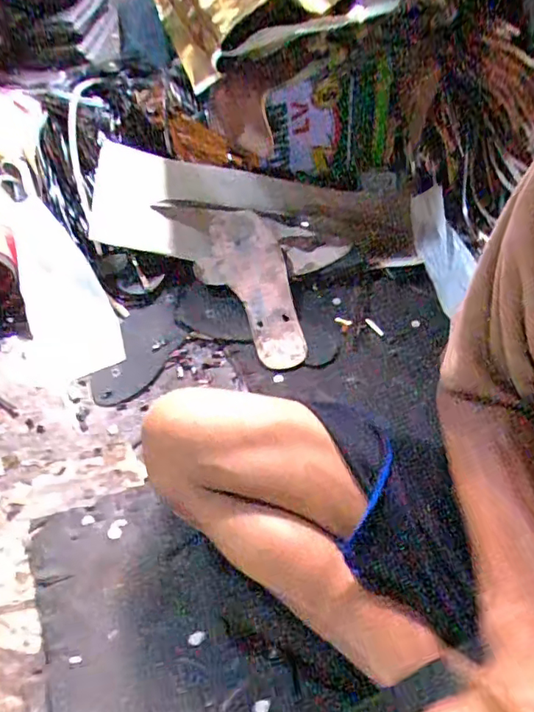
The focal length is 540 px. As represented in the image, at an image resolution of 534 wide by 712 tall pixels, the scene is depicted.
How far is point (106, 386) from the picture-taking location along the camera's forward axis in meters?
0.714

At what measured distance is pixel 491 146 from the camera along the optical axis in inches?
32.37

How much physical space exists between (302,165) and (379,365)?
1.229 ft

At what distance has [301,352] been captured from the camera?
0.719m

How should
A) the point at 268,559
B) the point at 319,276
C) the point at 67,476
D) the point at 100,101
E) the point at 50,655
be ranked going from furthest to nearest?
the point at 100,101 → the point at 319,276 → the point at 67,476 → the point at 50,655 → the point at 268,559

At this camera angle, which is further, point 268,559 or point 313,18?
point 313,18

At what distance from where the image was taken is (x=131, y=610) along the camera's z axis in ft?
1.762

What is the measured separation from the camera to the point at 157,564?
56.1 centimetres

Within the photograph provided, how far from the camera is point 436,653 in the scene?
407 mm

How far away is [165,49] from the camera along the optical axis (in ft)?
3.956

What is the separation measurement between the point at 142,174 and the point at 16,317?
280 mm

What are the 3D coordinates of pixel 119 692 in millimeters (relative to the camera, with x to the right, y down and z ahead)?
(-137, 312, 499)

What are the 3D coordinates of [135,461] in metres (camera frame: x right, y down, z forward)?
(-0.156, 0.126, 0.642)

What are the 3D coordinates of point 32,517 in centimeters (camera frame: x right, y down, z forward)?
(-26.7, 18.4, 61.3)

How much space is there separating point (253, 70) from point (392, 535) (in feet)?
1.938

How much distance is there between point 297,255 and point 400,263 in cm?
15.0

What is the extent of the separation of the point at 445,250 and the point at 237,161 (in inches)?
13.13

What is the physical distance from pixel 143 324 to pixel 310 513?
0.422 metres

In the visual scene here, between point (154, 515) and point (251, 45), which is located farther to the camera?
point (251, 45)

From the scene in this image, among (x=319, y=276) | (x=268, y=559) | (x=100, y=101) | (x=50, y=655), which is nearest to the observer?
(x=268, y=559)

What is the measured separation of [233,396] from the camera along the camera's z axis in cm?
52.8

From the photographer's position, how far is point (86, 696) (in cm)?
50.2
